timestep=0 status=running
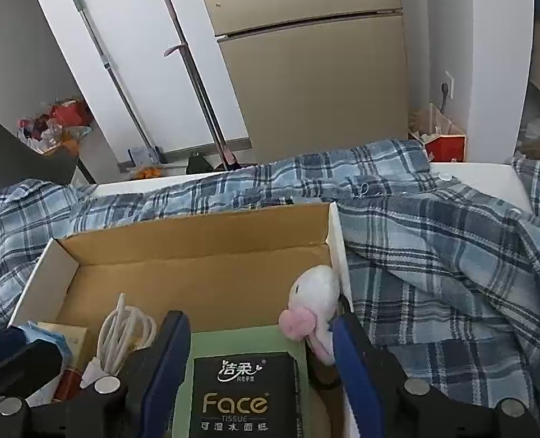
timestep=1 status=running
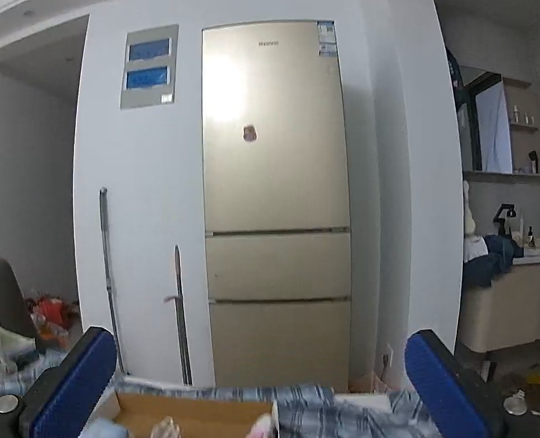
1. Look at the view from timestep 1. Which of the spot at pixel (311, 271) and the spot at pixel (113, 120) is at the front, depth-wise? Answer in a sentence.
Checking the spot at pixel (311, 271) against the spot at pixel (113, 120), the one with less depth is the spot at pixel (311, 271).
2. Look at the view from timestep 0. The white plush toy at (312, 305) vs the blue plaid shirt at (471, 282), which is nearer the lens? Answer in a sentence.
The white plush toy at (312, 305) and the blue plaid shirt at (471, 282) differ in depth, and the closer of them is the white plush toy.
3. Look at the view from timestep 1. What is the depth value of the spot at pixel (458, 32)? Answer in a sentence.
The camera is separated from the spot at pixel (458, 32) by 164.0 cm.
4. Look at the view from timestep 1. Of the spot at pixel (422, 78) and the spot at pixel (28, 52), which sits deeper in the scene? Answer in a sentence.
Between the spot at pixel (422, 78) and the spot at pixel (28, 52), the one lying at greater depth is the spot at pixel (28, 52).
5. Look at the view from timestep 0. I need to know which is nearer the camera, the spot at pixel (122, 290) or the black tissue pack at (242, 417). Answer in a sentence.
The nearer to the camera, of the spot at pixel (122, 290) and the black tissue pack at (242, 417), is the black tissue pack at (242, 417).
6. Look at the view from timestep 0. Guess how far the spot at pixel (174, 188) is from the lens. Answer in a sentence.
In camera coordinates, the spot at pixel (174, 188) has a depth of 33.4 cm.
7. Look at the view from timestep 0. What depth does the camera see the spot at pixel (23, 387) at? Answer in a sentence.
The camera depth at the spot at pixel (23, 387) is 9.8 cm.
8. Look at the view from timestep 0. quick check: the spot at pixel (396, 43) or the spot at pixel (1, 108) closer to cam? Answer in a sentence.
Between the spot at pixel (396, 43) and the spot at pixel (1, 108), the lens is nearest to the spot at pixel (396, 43).
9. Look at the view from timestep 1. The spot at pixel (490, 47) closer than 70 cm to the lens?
no
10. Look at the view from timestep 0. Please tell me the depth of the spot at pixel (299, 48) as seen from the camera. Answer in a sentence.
From the look of it, the spot at pixel (299, 48) is 87.8 cm from the camera.
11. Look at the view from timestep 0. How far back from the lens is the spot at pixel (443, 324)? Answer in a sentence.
In camera coordinates, the spot at pixel (443, 324) has a depth of 18.6 cm.
